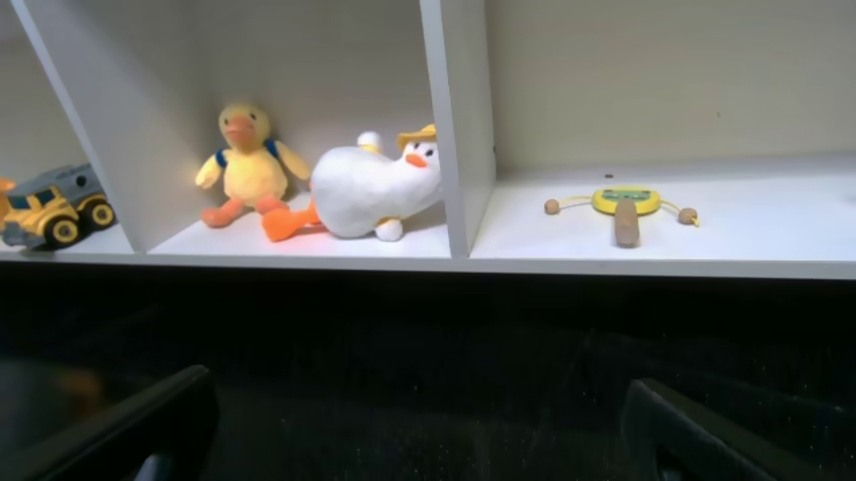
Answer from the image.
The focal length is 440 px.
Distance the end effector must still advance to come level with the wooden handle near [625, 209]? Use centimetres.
about 24 centimetres
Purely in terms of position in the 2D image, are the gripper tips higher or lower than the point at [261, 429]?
higher
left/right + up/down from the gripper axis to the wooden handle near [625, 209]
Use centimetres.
15 centimetres right, 6 centimetres down
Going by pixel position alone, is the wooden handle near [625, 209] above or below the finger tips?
above
